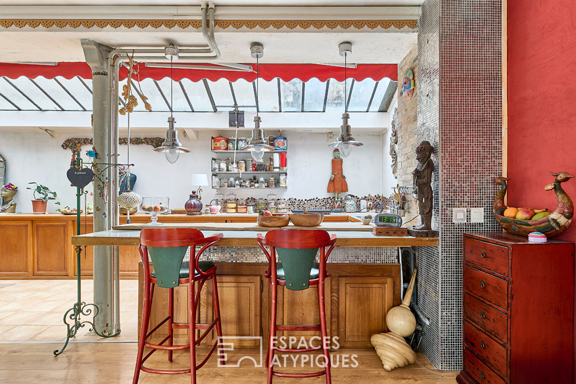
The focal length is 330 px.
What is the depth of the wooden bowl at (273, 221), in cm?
311.1
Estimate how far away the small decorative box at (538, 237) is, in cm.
196.5
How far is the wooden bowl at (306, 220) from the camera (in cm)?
309.0
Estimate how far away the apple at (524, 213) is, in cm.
216.2
